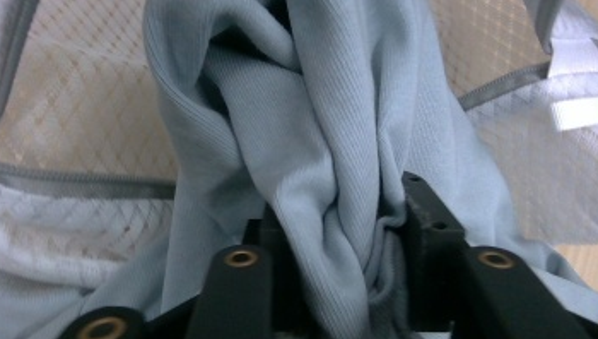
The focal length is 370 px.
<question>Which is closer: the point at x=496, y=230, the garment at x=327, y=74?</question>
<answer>The garment at x=327, y=74.</answer>
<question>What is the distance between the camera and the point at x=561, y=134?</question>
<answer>The camera is 5.3 inches from the point at x=561, y=134.</answer>
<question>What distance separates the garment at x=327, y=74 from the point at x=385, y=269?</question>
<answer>approx 1.8 inches</answer>
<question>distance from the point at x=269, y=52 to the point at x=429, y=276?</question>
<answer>~2.3 inches</answer>
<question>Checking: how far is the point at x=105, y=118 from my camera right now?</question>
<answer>About 6.0 inches.</answer>
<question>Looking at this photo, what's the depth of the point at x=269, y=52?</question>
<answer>The depth is 3.3 inches.</answer>
